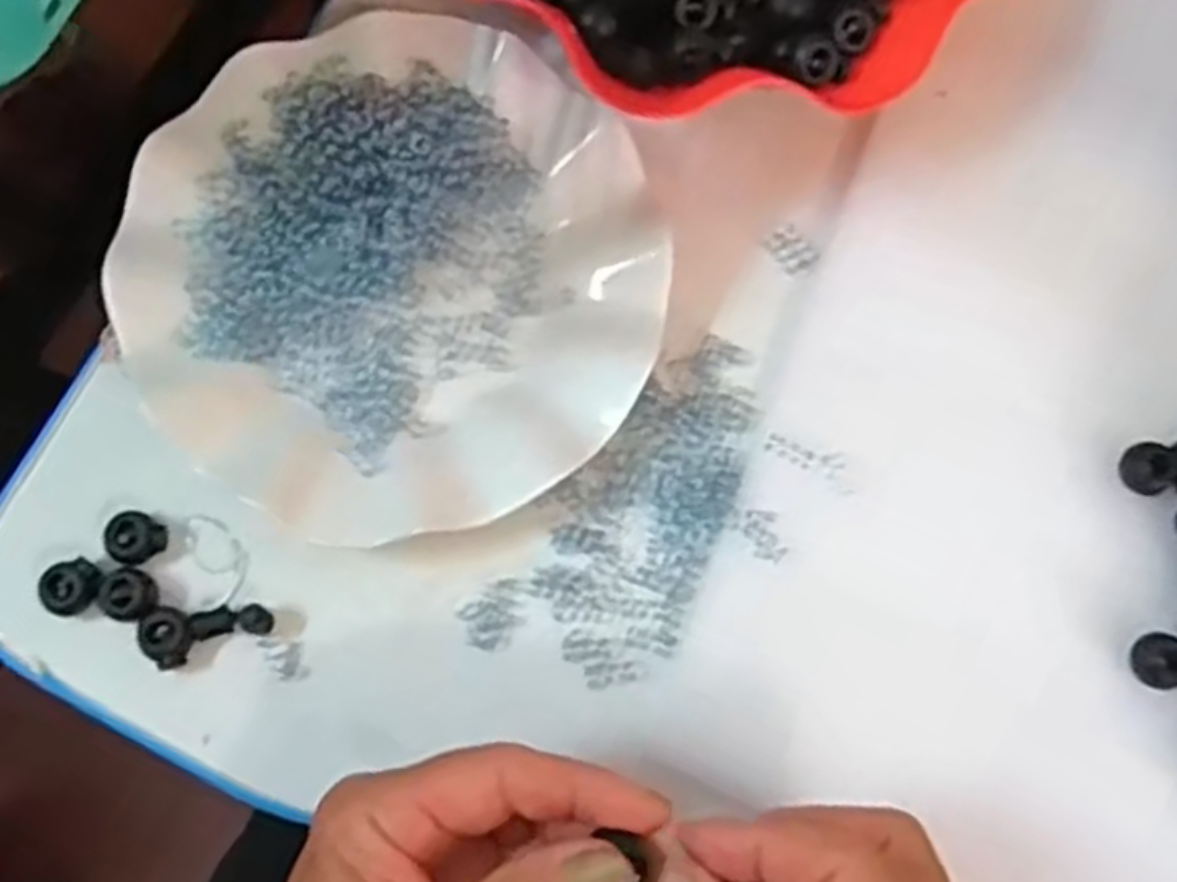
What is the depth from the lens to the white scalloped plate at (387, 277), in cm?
39.4
